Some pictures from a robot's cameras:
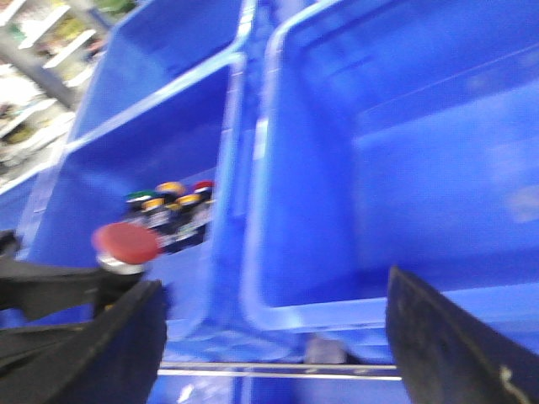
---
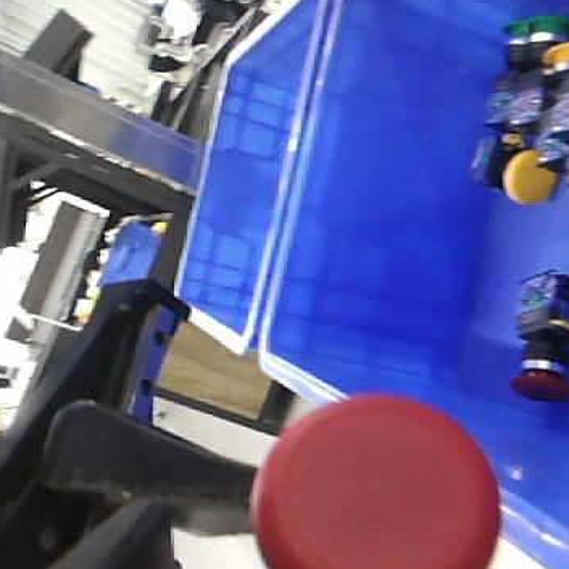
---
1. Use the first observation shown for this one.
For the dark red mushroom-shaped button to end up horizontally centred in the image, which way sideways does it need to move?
Right.
